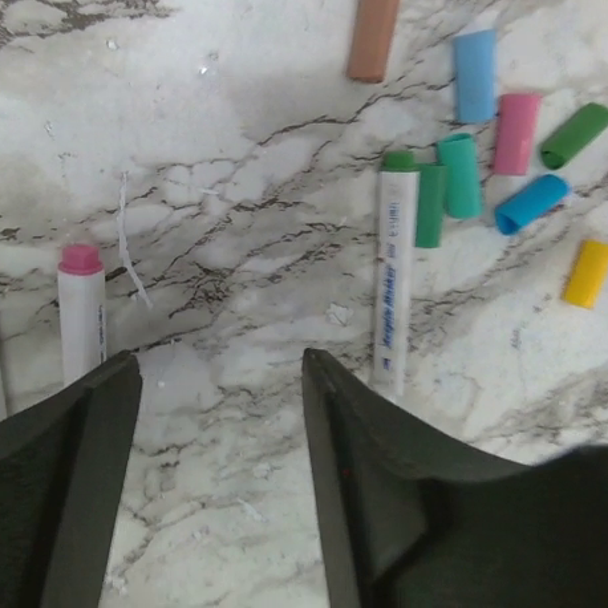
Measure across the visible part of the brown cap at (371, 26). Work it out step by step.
Real span ≈ 1.2 cm
Opposite edges: (356, 24), (393, 31)
Span in pixels = √((393 − 356)² + (31 − 24)²) = 38 px
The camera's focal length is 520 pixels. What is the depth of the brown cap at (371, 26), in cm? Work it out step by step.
Distance from the camera = focal length × real span / span in pixels = 520 × 1.2 / 38 = 16.4 cm
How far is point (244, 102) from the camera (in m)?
0.162
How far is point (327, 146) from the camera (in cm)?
17.7
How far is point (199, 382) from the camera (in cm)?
18.3
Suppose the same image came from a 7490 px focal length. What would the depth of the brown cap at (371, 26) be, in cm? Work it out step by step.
Distance from the camera = focal length × real span / span in pixels = 7490 × 1.2 / 38 = 236.5 cm
